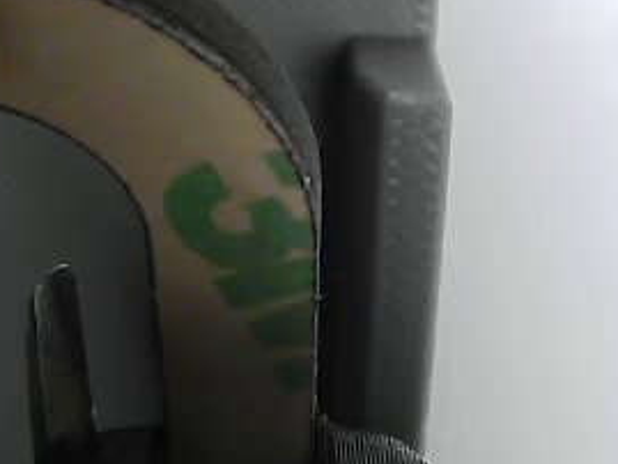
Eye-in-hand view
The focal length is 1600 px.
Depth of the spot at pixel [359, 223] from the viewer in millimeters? Roughly 147 millimetres from the viewpoint.
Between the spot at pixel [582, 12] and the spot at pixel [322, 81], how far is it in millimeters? They're about 67 millimetres apart.
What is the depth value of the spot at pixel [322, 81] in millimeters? 156 millimetres from the camera.
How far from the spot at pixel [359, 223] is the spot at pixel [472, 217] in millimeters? Roughly 76 millimetres.
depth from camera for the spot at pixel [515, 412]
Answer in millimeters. 232 millimetres, roughly.
